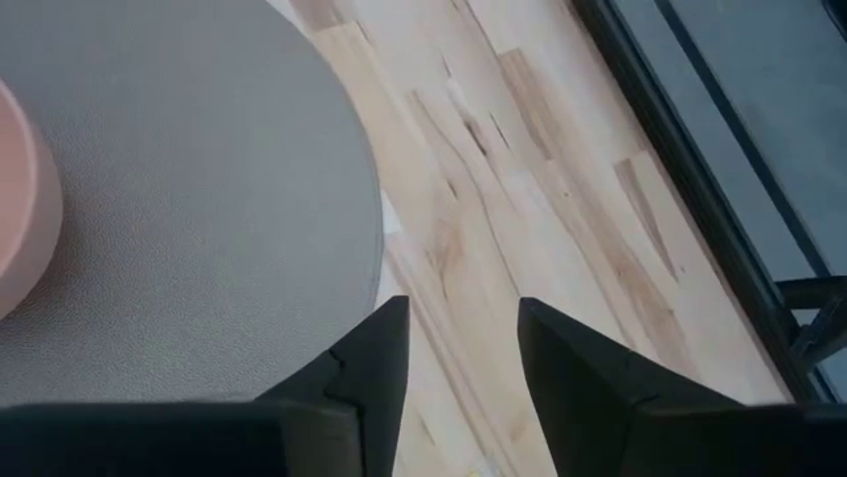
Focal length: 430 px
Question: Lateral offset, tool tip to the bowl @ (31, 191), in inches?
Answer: left by 6.2 in

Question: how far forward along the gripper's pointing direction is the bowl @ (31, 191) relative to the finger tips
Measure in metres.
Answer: roughly 0.061 m

